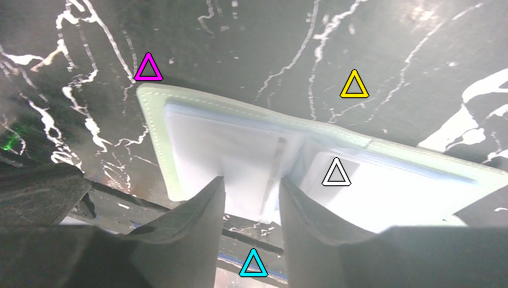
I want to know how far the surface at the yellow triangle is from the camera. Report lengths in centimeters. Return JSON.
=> {"value_cm": 9.2}
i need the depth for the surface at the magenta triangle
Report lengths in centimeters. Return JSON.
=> {"value_cm": 10.9}
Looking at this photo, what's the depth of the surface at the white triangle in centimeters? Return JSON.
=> {"value_cm": 12.1}
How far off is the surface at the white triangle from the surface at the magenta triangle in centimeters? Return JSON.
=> {"value_cm": 9.5}
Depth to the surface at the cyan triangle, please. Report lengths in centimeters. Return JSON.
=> {"value_cm": 30.7}
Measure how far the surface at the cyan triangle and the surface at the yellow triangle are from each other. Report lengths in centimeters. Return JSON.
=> {"value_cm": 26.9}
